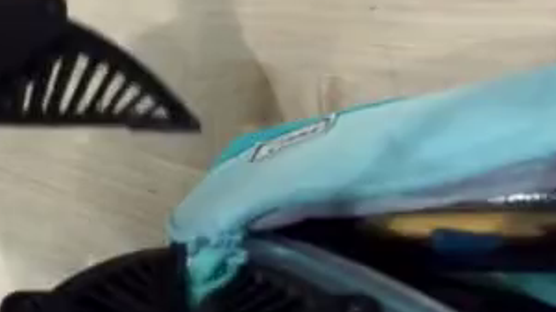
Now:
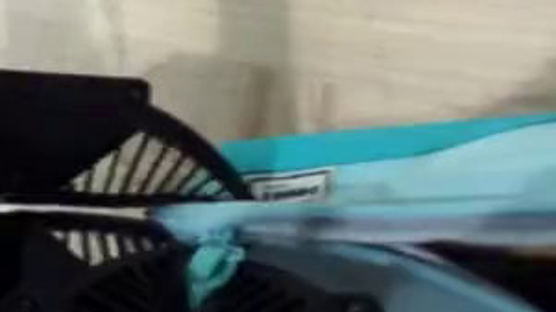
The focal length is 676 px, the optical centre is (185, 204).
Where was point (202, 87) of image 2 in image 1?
[207, 88]
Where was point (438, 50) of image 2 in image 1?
[442, 37]
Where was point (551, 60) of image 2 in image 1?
out of view
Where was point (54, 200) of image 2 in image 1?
moved
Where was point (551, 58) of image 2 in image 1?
out of view
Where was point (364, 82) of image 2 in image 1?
[369, 73]
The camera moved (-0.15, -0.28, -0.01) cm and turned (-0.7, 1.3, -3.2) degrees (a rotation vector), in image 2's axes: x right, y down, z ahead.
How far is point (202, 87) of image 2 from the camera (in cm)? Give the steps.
Same point in image 1: (207, 88)
Lens distortion: small
With the camera's turn undone = (207, 88) rotated by (0.7, -1.3, 3.2) degrees = (198, 81)
Shift in y = 81 − 87 = -6 px, too small to triangulate
Depth ≈ 32.6 cm
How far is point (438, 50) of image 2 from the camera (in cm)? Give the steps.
Same point in image 1: (442, 37)
Lens distortion: small
With the camera's turn undone = (442, 37) rotated by (0.7, -1.3, 3.2) degrees = (434, 44)
Shift in y = 44 − 50 = -6 px, too small to triangulate
Depth ≈ 27.0 cm
